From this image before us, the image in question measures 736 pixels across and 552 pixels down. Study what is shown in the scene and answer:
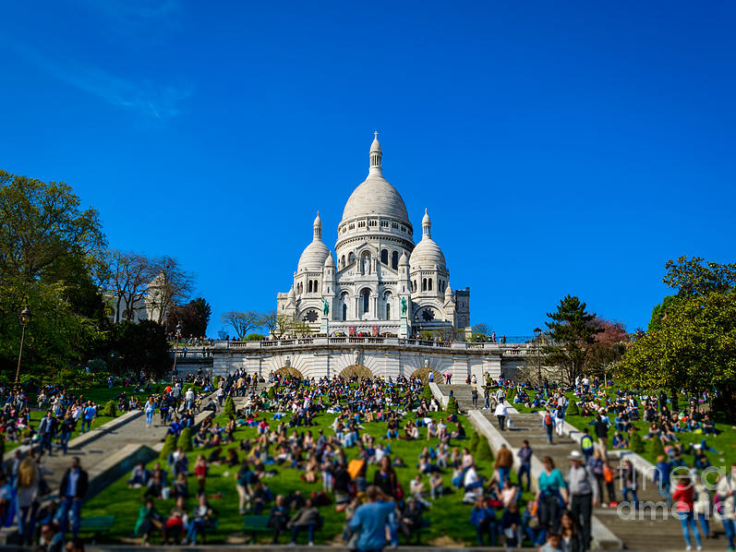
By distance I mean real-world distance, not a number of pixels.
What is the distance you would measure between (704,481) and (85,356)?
39697mm

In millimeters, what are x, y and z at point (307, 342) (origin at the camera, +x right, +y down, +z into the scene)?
(-4370, 4741, 47584)

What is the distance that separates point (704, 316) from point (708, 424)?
1006cm

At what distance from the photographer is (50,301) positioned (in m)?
35.8

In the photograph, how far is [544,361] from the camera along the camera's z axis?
4778 centimetres

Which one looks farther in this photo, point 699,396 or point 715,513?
point 699,396

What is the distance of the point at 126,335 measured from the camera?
45362 millimetres

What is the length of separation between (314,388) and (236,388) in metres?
4.32

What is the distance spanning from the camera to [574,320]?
4556cm

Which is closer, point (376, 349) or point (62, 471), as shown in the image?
point (62, 471)

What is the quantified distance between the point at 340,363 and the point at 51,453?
27.7 meters

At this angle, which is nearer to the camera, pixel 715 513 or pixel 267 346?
pixel 715 513

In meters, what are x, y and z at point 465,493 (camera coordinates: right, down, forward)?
(2.27, 5.05, 15.39)

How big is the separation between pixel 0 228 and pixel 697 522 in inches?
1495

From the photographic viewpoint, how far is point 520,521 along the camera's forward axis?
12.8 metres

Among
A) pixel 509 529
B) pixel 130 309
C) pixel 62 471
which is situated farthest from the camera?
pixel 130 309

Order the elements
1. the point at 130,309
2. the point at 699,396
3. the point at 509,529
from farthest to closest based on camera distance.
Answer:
1. the point at 130,309
2. the point at 699,396
3. the point at 509,529

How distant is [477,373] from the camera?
48.5 m

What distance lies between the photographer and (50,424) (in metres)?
19.8

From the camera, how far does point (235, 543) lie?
13.2 m

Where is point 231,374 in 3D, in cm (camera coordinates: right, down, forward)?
(-979, 705, 4755)

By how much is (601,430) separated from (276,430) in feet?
36.8

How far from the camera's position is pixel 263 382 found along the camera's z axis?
140 ft
